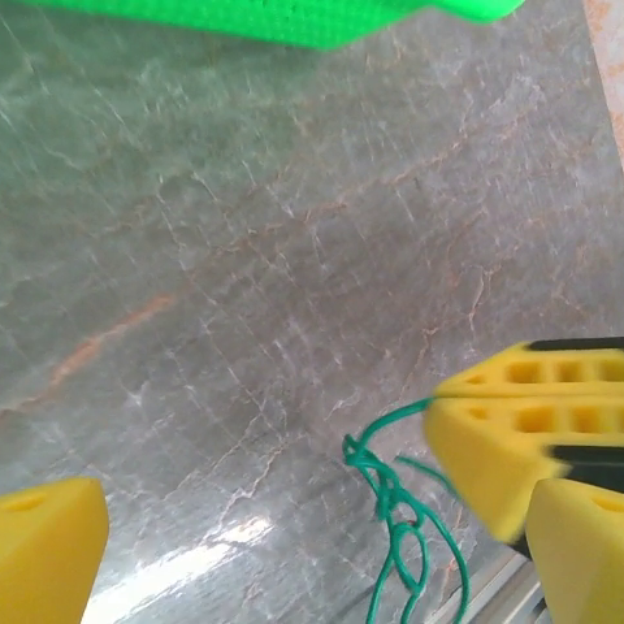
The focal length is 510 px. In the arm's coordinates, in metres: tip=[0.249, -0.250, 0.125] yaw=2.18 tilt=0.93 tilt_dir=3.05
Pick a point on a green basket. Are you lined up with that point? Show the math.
Green basket: at (299, 22)
Where the gripper would land if it went straight down: (111, 465)
Gap right in the picture ≈ 0.053 m
Gap up in the picture ≈ 0.180 m
Picture right, in the arm's axes = (cos(yaw), sin(yaw)) = (cos(2.18), sin(2.18)) = (-0.572, 0.820)
Picture up, in the arm's axes = (-sin(yaw), cos(yaw)) = (-0.820, -0.572)
Move = gap right · picture right + gap up · picture up = 0.053 · (-0.572, 0.820) + 0.180 · (-0.820, -0.572) = (-0.178, -0.059) m
Target = tip + move = (0.249, -0.250) + (-0.178, -0.059) = (0.071, -0.309) m
Distance to move = √((-0.178)² + (-0.059)²) = 0.188 m
Lined up (within 0.02 m)? 0.188 ≥ 0.02, so no
